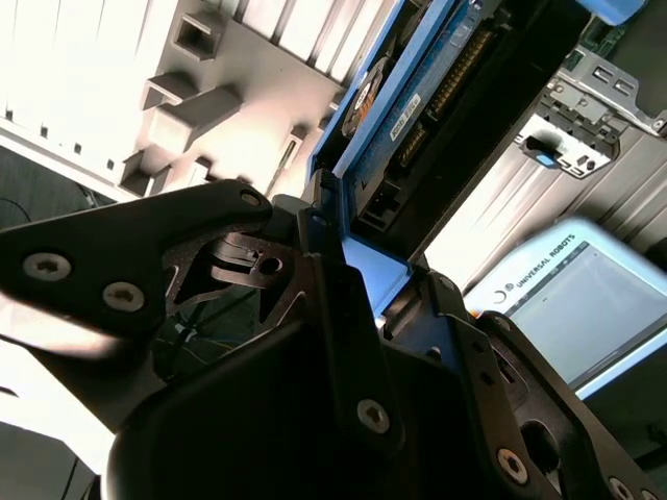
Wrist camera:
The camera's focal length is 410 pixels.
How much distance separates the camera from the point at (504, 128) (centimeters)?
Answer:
11.9cm.
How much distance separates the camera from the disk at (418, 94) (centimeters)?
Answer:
13.0cm.
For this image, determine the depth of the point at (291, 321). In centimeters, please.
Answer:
8.9cm.
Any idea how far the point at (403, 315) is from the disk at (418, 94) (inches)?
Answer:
2.7in.
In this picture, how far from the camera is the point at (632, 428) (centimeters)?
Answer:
179.1cm.
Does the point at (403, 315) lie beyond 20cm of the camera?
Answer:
No.
